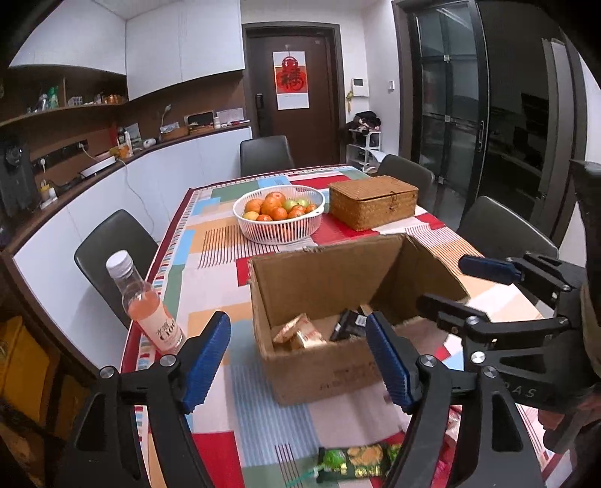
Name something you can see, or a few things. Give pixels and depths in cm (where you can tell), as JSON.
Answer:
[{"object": "long dining table", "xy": [210, 263], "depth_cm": 54.2}, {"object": "tan biscuit packet", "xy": [297, 332], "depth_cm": 30.9}, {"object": "woven lidded box", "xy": [372, 201], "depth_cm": 57.2}, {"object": "dark cracker packet", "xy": [348, 325], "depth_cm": 34.4}, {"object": "open cardboard box", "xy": [319, 360], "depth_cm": 18.9}, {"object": "green snack packet", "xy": [357, 460]}]

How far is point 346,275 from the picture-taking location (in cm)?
33.5

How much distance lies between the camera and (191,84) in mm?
1500

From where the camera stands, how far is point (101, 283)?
0.543 metres

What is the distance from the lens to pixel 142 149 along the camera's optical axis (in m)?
1.496

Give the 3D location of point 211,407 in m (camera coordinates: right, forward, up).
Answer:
(-0.124, 0.264, -0.218)

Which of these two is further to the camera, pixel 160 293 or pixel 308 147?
pixel 308 147

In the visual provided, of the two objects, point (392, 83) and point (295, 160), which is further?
point (295, 160)

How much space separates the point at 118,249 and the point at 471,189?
199.1cm

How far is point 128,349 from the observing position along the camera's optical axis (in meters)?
0.335

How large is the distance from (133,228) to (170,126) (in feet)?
4.821

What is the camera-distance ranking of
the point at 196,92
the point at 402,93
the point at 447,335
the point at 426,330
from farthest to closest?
the point at 196,92, the point at 402,93, the point at 447,335, the point at 426,330

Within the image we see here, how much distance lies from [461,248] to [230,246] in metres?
0.630

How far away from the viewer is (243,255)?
56.2cm

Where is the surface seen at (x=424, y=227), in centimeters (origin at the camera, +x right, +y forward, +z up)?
(37.2, 60.6, 8.3)

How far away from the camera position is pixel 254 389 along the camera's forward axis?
29.0cm

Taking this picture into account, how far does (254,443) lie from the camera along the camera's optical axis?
22.2 centimetres

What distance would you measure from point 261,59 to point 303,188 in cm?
202.0
